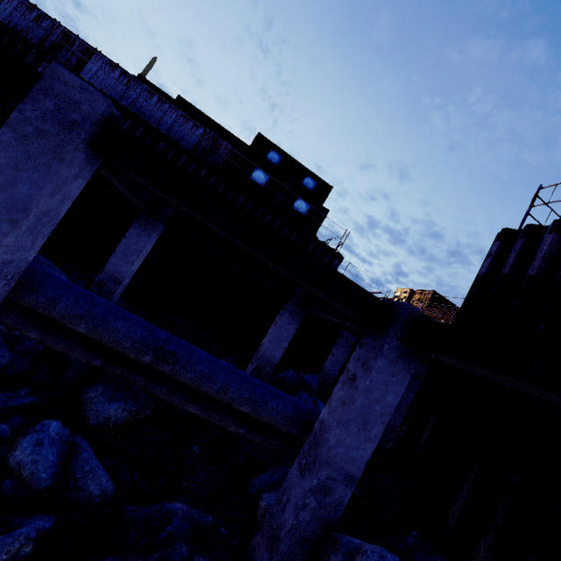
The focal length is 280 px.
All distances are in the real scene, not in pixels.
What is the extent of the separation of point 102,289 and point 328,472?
698 centimetres

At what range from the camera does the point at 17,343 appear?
5.93m

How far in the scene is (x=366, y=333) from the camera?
174 inches

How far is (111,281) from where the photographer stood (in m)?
7.55

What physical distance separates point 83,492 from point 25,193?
393cm

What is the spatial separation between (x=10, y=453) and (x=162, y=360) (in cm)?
221

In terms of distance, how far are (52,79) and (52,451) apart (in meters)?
4.65

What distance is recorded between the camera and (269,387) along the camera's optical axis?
580cm

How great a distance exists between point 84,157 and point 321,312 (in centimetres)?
520

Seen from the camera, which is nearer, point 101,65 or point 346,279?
point 346,279

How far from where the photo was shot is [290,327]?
8.77 meters

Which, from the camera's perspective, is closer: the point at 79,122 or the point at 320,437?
the point at 79,122

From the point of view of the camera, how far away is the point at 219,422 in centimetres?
598

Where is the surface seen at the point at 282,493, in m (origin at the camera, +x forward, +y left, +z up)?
(4.08, -0.03, -3.11)

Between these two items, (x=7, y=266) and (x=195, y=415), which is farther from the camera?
(x=195, y=415)

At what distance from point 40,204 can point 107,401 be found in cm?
404

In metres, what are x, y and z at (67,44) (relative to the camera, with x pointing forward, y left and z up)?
(13.33, 10.10, 11.22)

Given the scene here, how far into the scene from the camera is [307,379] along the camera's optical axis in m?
12.4

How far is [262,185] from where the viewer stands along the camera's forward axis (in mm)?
15703

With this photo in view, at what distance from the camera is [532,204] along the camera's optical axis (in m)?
6.44

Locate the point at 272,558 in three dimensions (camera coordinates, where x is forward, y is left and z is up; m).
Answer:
(3.57, 0.11, -3.54)

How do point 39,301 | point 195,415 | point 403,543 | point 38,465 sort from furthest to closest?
point 195,415, point 39,301, point 403,543, point 38,465

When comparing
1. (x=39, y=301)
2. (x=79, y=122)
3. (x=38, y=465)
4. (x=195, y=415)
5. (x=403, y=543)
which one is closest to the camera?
(x=79, y=122)
